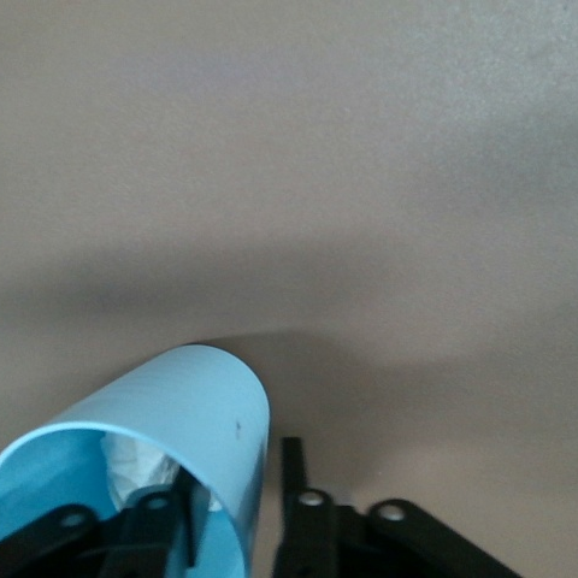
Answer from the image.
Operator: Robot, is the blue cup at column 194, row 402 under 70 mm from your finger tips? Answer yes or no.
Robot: Yes
